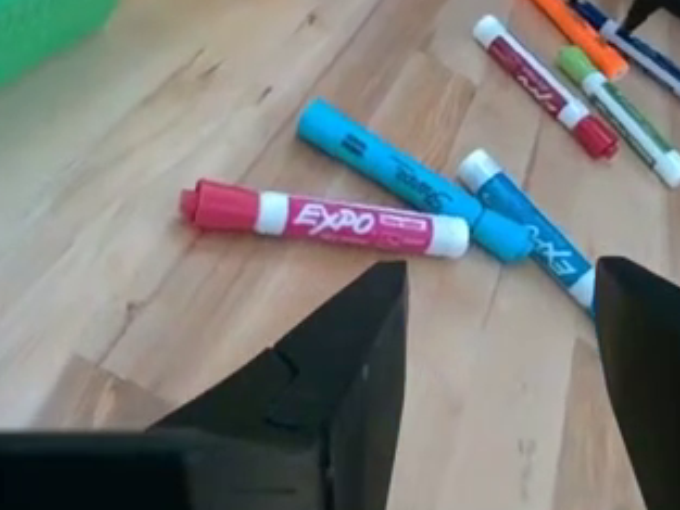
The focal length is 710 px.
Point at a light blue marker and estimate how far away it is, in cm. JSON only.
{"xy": [331, 131], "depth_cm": 32.1}
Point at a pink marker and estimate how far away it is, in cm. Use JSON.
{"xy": [224, 207], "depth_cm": 26.7}
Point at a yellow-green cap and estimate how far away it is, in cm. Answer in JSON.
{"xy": [576, 66], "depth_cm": 48.2}
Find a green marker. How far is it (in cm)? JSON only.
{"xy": [639, 131], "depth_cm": 45.6}
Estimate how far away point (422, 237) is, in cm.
30.4
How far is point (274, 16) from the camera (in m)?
0.384
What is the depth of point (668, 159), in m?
0.446
